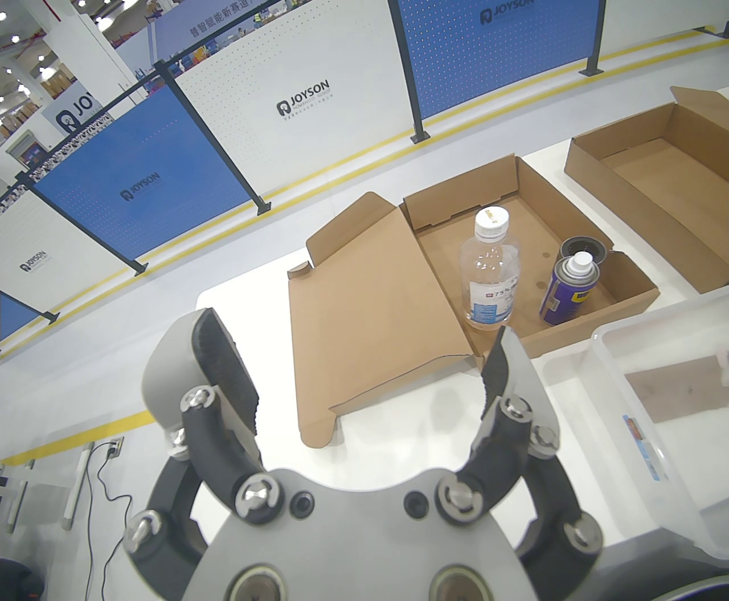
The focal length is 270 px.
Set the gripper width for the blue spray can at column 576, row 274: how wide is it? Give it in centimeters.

roughly 4.3 centimeters

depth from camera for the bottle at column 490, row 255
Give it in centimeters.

roughly 27.8 centimeters

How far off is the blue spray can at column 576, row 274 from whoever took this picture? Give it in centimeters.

roughly 28.4 centimeters

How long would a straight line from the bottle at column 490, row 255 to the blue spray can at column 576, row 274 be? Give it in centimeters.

roughly 10.0 centimeters

